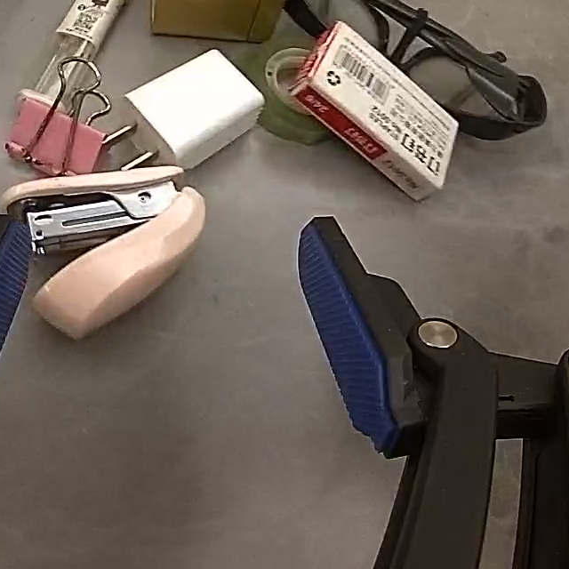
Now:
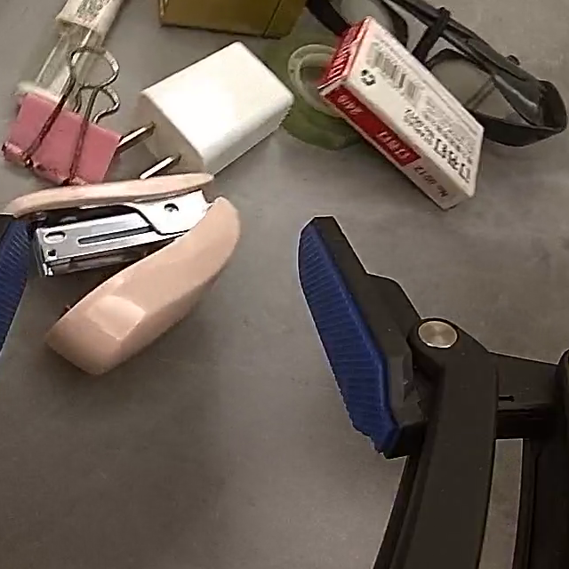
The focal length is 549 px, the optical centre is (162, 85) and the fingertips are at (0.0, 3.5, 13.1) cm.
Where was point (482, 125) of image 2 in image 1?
[457, 121]
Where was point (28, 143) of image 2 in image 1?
[27, 142]
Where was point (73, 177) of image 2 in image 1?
[65, 170]
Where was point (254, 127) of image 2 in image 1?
[226, 125]
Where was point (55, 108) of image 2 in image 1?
[49, 111]
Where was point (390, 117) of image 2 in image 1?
[356, 114]
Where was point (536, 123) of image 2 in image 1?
[513, 117]
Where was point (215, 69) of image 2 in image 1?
[192, 74]
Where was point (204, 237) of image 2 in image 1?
[173, 221]
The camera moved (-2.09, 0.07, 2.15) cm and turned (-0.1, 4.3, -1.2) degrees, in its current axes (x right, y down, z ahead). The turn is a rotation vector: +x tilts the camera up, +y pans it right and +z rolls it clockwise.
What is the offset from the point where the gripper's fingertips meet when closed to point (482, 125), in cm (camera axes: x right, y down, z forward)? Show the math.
Same point in image 1: (457, 121)
Lens distortion: too large to triangulate
Estimated depth: about 19.6 cm
Right of the camera: about 13.0 cm
Down from the camera: about 1.7 cm
Offset = (right, down, depth) - fingertips = (13.0, 1.7, 19.6) - (0.0, 3.5, 13.1) = (13.0, -1.8, 6.5) cm
Between the fingers? no
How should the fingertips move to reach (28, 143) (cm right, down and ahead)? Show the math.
Same point in image 1: (27, 142)
Lens distortion: small
Corrected for the turn = (27, 142) rotated by (0.1, -4.3, 1.2) degrees = (-19, 139)
Parallax in x = -19 - 28 = -47 px
Pixels from centre = -19 - 162 = -181 px
Depth = (focal length * move right - pixels from centre * move ahead) / parallax = (549 * (-2.09) - (-181) * 2.15) / (-47) = (-1147.41 - (-389.15)) / (-47) = -758.26 / (-47) = 16.1 cm
Right of the camera: about -4.1 cm
Down from the camera: about 1.8 cm
Offset = (right, down, depth) - fingertips = (-4.1, 1.8, 16.1) - (0.0, 3.5, 13.1) = (-4.1, -1.7, 3.0) cm
Between the fingers? no
